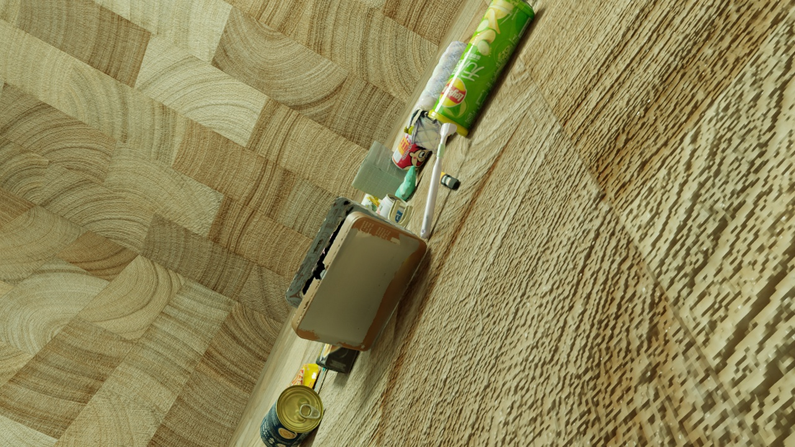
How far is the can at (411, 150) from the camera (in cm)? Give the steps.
Edge pixels: (398, 142), (423, 163)
Actual size ≈ 7.0 cm
Apparent size = √((423 − 398)² + (163 − 142)²) = 33 px
Focal length ≈ 570 px
Distance from the camera = focal length × actual size / apparent size = 570 × 7.0 / 33 = 120.9 cm
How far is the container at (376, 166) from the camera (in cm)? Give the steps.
Edge pixels: (389, 149), (365, 193)
Actual size ≈ 11.1 cm
Apparent size = √((389 − 365)² + (193 − 149)²) = 50 px
Distance from the camera = focal length × actual size / apparent size = 570 × 11.1 / 50 = 126.5 cm
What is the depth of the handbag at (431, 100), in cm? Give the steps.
Edge pixels: (451, 41), (420, 146)
Actual size ≈ 21.2 cm
Apparent size = √((451 − 420)² + (146 − 41)²) = 109 px
Distance from the camera = focal length × actual size / apparent size = 570 × 21.2 / 109 = 110.9 cm
